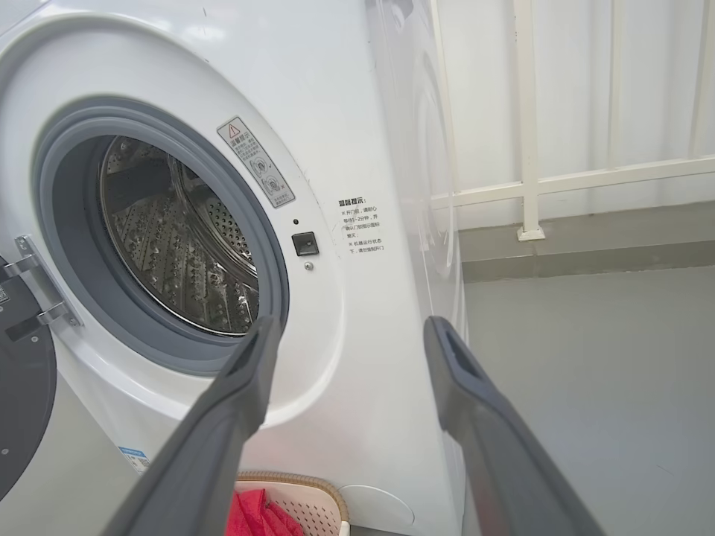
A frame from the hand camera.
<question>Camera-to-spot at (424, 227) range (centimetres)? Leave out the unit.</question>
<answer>34.7</answer>
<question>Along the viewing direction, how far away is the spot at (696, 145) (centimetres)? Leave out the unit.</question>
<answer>89.6</answer>
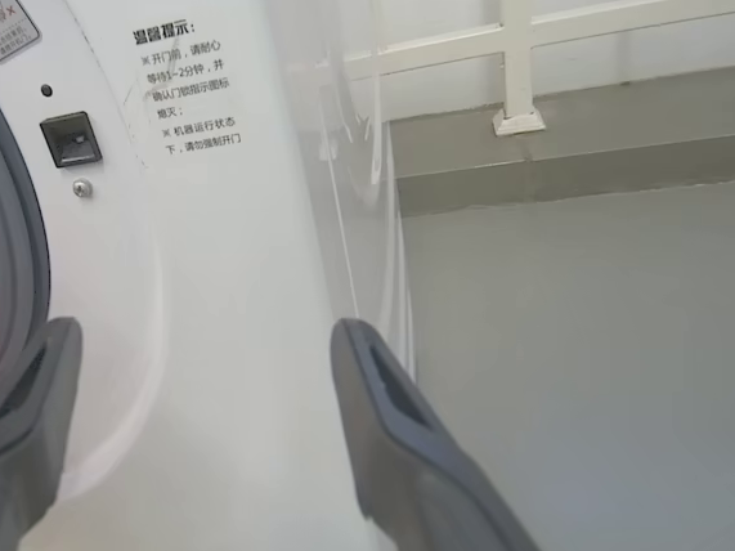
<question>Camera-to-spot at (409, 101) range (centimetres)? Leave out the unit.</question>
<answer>112.7</answer>
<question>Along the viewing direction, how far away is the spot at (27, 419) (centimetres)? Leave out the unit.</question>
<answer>7.4</answer>
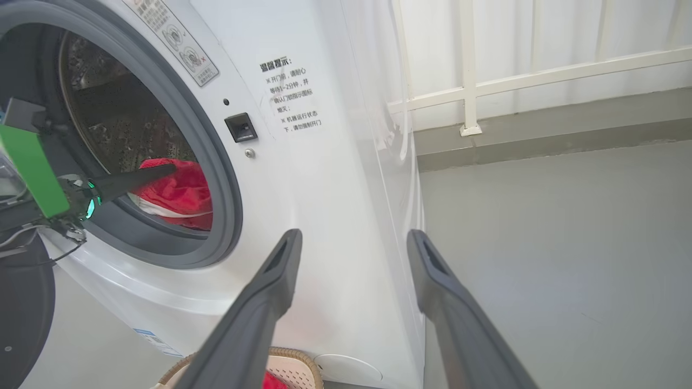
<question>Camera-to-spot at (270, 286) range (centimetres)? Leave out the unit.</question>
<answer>7.4</answer>
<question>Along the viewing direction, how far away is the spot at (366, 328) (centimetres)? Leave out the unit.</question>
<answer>30.3</answer>
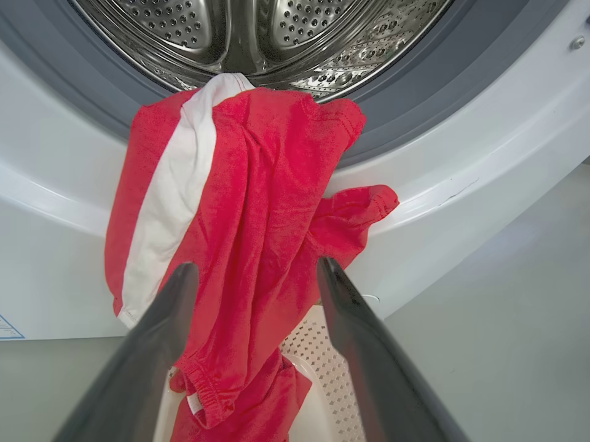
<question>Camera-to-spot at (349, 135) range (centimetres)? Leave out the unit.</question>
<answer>20.5</answer>
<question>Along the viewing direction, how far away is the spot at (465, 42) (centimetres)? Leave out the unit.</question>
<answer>20.7</answer>
